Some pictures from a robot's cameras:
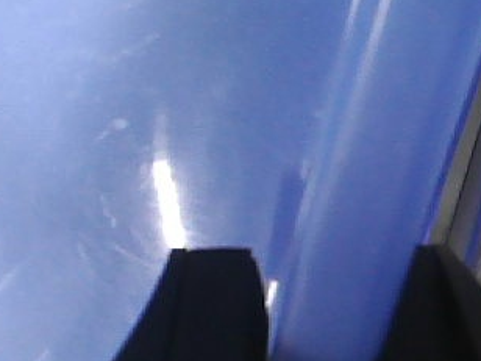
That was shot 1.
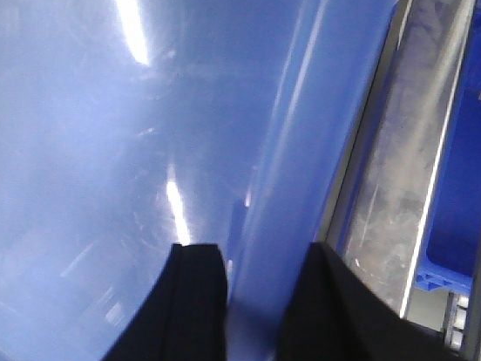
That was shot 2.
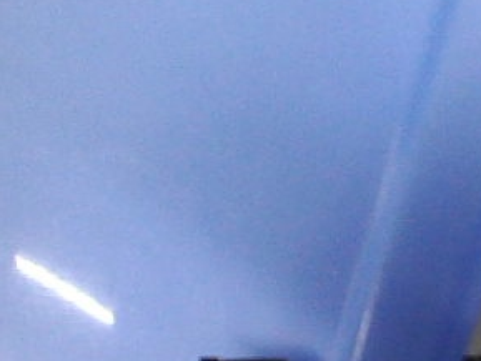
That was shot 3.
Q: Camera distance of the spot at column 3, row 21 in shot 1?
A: ~187 millimetres
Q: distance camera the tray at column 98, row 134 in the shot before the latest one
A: ~185 millimetres
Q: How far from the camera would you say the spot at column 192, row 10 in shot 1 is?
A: ~175 millimetres
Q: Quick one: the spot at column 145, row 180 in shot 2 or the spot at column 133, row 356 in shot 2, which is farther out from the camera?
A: the spot at column 145, row 180 in shot 2
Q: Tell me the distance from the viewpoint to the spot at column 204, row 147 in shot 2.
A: ~176 millimetres
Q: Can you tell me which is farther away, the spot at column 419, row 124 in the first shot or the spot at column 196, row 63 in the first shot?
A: the spot at column 196, row 63 in the first shot
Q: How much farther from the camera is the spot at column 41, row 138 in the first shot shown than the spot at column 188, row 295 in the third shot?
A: 46 millimetres
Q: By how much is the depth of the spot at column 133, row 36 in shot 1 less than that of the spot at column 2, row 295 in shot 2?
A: 34 millimetres
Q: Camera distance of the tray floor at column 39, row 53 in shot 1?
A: ~187 millimetres
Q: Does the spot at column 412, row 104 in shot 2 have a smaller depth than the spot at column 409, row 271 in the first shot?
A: no
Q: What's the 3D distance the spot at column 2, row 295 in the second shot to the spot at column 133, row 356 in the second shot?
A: ~176 millimetres
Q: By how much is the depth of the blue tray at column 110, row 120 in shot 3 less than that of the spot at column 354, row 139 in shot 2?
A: 87 millimetres
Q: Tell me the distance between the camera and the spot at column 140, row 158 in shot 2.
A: ~183 millimetres
